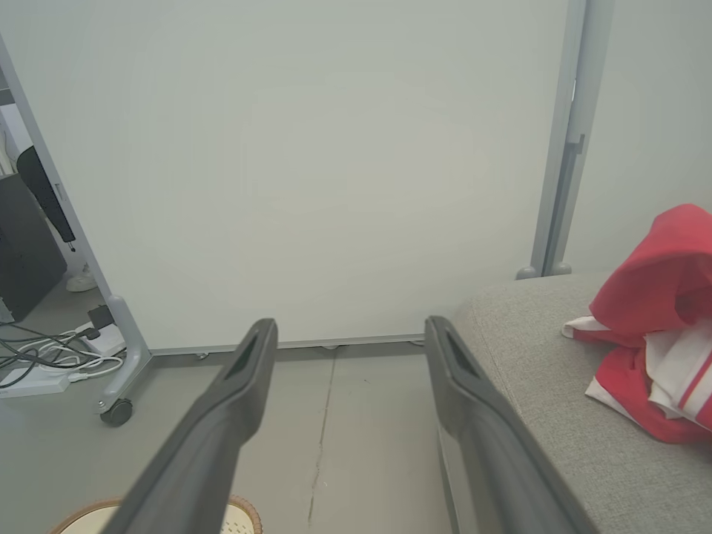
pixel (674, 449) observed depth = 25.3 centimetres
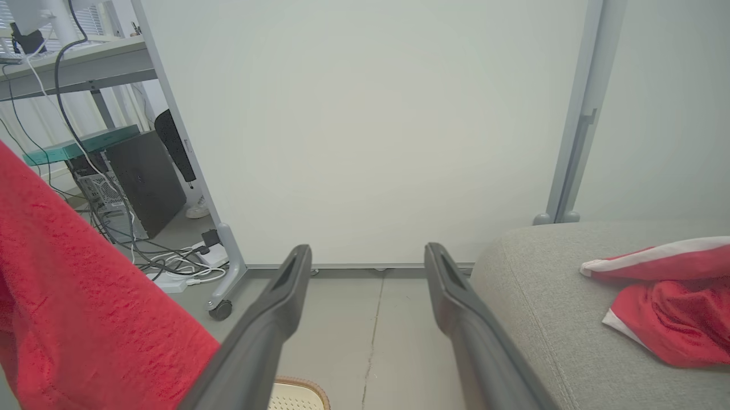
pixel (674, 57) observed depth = 52.4 centimetres
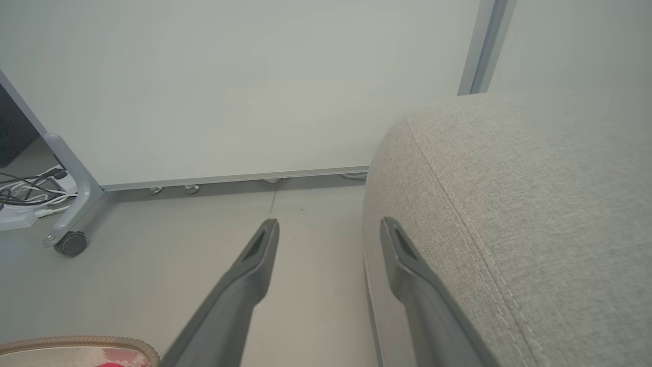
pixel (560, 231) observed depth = 13.1 centimetres
